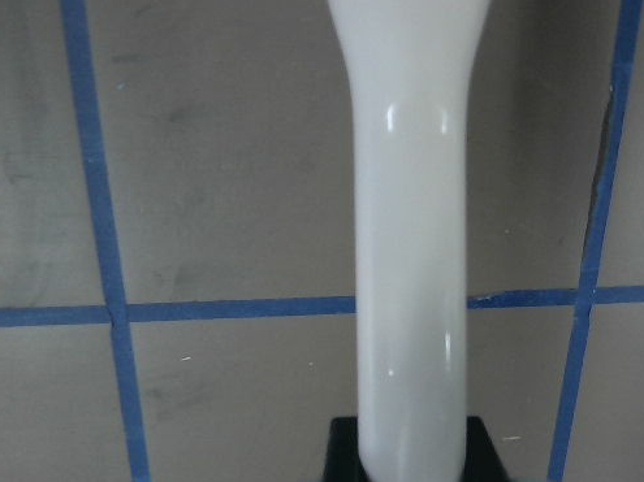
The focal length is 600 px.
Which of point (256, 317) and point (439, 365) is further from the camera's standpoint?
point (256, 317)

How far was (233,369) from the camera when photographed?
12.54 inches

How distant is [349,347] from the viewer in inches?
12.44

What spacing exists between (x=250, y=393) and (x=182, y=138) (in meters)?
0.14

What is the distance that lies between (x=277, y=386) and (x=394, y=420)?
0.685 feet

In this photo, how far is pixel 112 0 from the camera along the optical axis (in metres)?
0.25

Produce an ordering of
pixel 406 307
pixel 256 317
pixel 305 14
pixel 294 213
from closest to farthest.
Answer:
1. pixel 406 307
2. pixel 305 14
3. pixel 294 213
4. pixel 256 317

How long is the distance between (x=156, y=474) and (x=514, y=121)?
0.27 metres

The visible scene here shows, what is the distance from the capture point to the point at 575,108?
0.27 m

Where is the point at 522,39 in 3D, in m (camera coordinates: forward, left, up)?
(0.256, -0.087, 0.088)

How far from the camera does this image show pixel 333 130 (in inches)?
10.72

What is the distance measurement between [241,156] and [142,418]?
0.505 feet

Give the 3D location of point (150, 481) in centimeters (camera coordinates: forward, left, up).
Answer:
(34.4, 9.5, -13.4)

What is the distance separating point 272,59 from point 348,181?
6.4 cm

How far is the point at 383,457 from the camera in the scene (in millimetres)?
124

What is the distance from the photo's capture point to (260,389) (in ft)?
1.06

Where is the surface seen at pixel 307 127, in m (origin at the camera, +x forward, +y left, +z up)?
(0.272, 0.006, 0.051)

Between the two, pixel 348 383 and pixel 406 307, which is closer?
pixel 406 307

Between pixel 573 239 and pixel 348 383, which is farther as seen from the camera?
pixel 348 383

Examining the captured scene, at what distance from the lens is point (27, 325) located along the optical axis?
305mm

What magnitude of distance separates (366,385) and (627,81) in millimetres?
217

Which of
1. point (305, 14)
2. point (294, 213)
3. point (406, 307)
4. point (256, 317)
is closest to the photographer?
point (406, 307)

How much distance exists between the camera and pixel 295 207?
286 mm
